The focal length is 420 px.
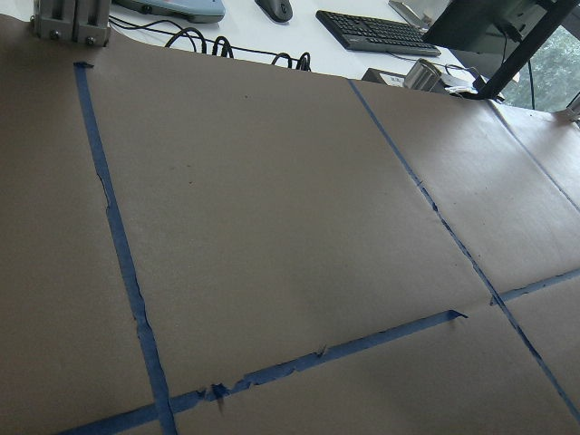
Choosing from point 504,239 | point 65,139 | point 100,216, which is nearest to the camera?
point 100,216

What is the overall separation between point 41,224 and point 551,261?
635 mm

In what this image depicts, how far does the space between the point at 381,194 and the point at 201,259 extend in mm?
263

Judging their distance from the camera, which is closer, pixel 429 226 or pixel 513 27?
pixel 429 226

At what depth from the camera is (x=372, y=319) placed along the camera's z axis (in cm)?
38.9

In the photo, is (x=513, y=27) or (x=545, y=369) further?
(x=513, y=27)

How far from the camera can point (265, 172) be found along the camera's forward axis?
0.45 metres

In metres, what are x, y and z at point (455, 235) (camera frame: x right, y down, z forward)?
(0.210, 0.019, 0.538)

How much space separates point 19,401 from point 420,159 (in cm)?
54.9

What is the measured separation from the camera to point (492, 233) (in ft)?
1.91

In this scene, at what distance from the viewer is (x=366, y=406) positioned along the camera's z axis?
331mm

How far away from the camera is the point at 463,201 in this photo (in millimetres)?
601

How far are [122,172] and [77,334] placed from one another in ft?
0.49

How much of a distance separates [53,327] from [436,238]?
1.357 feet

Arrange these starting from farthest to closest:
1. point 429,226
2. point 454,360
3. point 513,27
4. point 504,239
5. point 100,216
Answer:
point 513,27 > point 504,239 > point 429,226 > point 454,360 > point 100,216

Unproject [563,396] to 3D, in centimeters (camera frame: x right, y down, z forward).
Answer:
(28.6, 18.5, 43.9)

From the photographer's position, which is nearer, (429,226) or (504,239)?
(429,226)

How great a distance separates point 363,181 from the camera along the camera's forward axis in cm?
52.1

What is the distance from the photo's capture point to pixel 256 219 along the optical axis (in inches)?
15.85

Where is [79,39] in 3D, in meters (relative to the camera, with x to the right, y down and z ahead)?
(-0.216, -0.185, 0.430)

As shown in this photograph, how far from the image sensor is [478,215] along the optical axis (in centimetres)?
59.5

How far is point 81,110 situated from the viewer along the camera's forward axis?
1.277ft

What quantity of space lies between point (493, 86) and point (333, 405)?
961 mm
